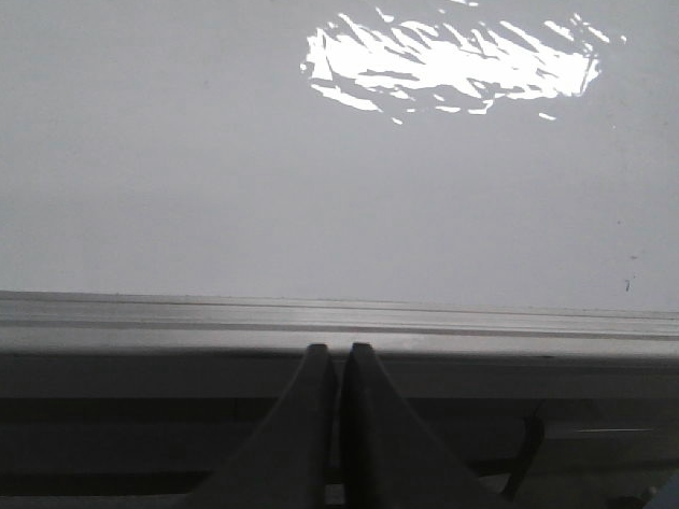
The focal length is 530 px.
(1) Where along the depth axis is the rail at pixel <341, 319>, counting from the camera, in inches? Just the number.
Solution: 7.3
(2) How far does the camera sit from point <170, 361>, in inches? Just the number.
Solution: 6.6
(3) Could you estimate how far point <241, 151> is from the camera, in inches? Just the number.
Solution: 7.7
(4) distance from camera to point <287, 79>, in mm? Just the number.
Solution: 200
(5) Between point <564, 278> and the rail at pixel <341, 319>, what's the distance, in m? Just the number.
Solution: 0.093
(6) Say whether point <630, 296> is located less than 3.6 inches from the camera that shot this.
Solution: no
